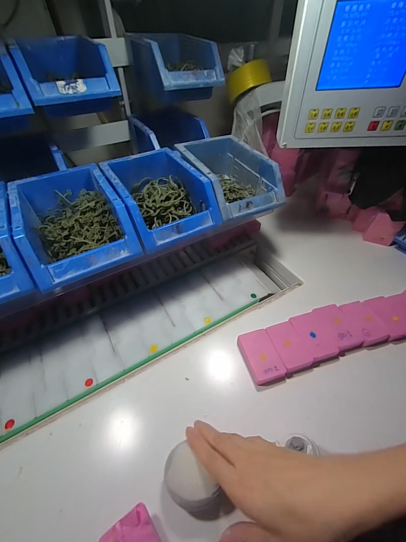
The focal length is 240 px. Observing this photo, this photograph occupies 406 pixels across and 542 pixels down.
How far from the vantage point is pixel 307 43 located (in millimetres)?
287

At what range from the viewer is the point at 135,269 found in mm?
488

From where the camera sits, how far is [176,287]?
440 millimetres

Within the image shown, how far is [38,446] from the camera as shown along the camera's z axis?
0.455m

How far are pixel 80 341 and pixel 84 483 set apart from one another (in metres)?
0.400

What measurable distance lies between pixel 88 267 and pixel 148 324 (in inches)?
5.53

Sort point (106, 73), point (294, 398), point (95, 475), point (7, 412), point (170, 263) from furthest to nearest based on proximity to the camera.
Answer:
1. point (294, 398)
2. point (95, 475)
3. point (170, 263)
4. point (106, 73)
5. point (7, 412)

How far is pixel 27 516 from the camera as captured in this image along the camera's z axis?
0.434m

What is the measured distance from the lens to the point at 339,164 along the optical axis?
1.728ft

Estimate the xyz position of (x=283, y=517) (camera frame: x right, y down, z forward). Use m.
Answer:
(0.060, 0.183, 0.179)

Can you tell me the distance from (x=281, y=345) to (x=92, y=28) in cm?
90.5

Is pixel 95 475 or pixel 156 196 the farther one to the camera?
pixel 95 475

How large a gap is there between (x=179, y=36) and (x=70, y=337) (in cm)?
62.6

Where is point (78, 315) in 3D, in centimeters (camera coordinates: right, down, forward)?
(-21.6, 7.7, 41.6)

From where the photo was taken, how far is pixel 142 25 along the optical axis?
70.1 cm

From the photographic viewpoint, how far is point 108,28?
441 mm

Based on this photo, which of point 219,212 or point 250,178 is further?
point 250,178

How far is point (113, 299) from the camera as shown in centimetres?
43.9

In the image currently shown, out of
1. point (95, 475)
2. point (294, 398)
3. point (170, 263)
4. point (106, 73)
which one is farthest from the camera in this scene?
point (294, 398)

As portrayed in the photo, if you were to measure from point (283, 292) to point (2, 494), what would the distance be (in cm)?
58.2

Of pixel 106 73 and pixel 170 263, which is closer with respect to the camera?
pixel 106 73

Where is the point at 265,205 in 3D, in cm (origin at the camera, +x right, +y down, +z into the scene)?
(10.0, -10.4, 38.5)

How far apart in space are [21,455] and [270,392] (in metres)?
0.567
